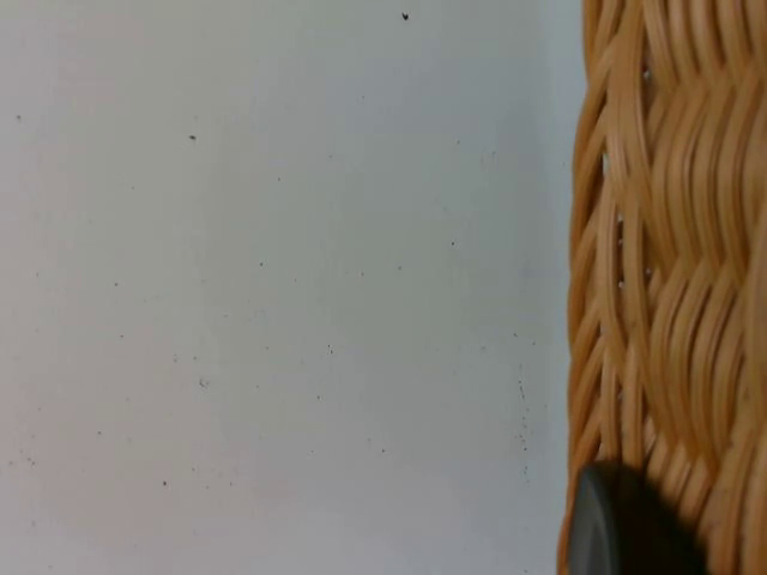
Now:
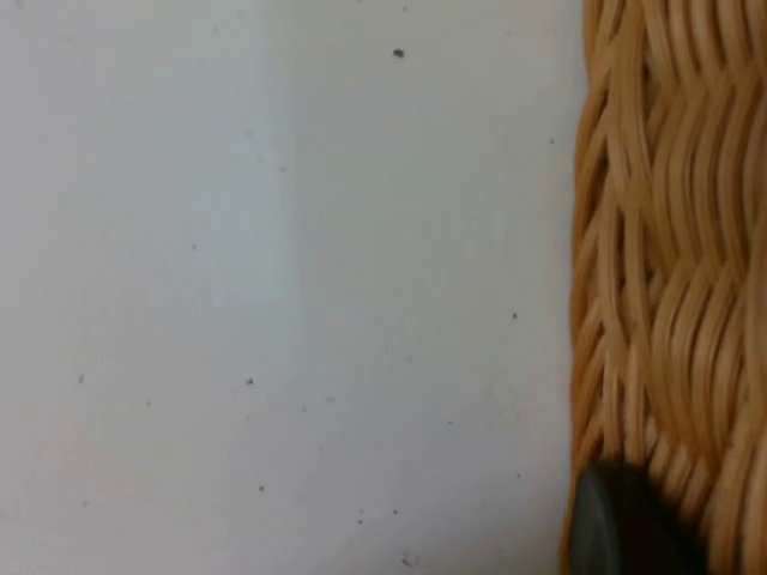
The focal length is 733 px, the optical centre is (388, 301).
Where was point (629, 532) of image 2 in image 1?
on the gripper
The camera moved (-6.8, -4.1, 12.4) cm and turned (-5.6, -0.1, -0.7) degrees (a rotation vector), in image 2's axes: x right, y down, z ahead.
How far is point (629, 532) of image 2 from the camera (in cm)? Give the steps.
In image 1: it moves with the camera, so can't triangulate
Depth by eye ≈ 8.9 cm
